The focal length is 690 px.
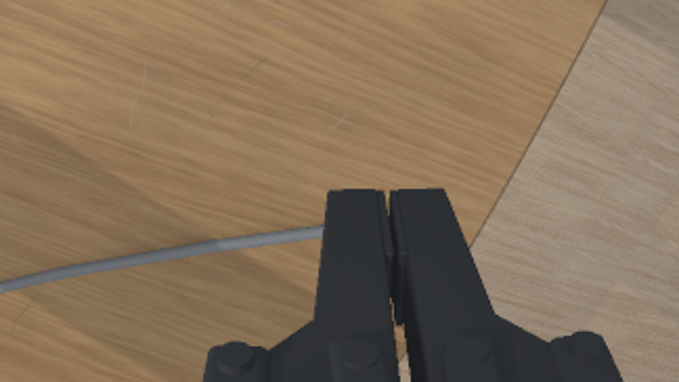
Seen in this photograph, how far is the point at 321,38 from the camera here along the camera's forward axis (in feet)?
0.607

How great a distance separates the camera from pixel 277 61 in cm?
18.8

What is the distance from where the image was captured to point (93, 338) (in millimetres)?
235

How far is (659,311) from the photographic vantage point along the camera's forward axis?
1506 millimetres

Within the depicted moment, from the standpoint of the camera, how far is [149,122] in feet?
0.639

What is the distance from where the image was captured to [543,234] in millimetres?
1371

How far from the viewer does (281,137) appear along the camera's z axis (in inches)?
7.84

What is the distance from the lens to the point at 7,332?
23.3 cm
